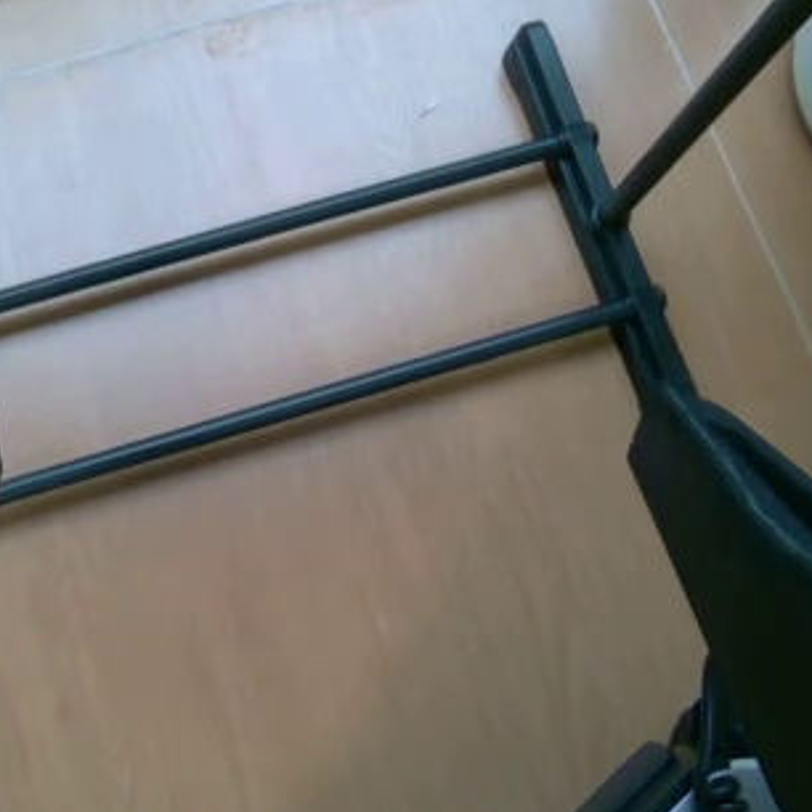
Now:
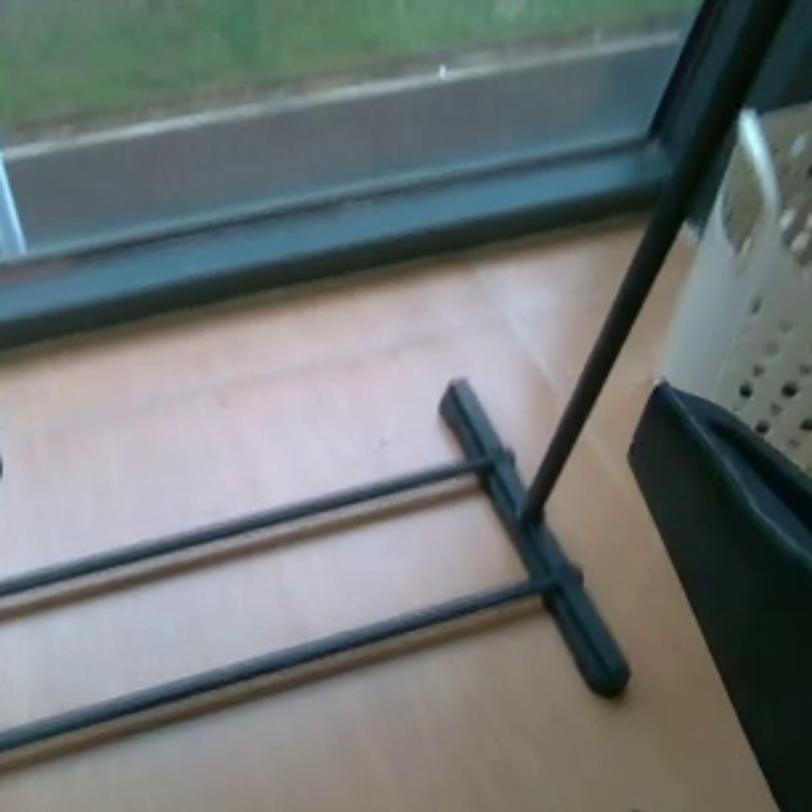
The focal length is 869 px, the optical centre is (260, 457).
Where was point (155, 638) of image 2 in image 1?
[136, 374]
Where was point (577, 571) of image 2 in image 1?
[659, 296]
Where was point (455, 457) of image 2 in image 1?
[519, 135]
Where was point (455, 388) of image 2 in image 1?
[528, 35]
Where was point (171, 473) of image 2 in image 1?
[150, 155]
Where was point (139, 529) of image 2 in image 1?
[111, 233]
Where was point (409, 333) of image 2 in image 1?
out of view
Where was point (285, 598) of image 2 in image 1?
[295, 323]
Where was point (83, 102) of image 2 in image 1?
out of view
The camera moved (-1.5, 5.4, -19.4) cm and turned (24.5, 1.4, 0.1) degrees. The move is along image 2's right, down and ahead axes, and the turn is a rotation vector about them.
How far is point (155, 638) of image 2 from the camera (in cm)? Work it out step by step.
Same point in image 1: (136, 374)
Lens distortion: small
Corrected for the turn = (136, 374) rotated by (-24.5, -1.4, -0.1) degrees = (107, 758)
Parallax in y = 758 - 638 = 120 px
Pixels from centre = 758 - 457 = 301 px
Depth = (focal length * move down - pixels from centre * move ahead) / parallax = (869 * 5.4 - 301 * (-19.4)) / 120 = (4692.6 - (-5839.4)) / 120 = 10532 / 120 = 87.8 cm
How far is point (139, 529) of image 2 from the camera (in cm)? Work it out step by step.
Same point in image 1: (111, 233)
Lens distortion: small
Corrected for the turn = (111, 233) rotated by (-24.5, -1.4, -0.1) degrees = (91, 611)
Parallax in y = 611 - 529 = 82 px
Pixels from centre = 611 - 457 = 154 px
Depth = (focal length * move down - pixels from centre * move ahead) / parallax = (869 * 5.4 - 154 * (-19.4)) / 82 = (4692.6 - (-2987.6)) / 82 = 7680.2 / 82 = 93.7 cm
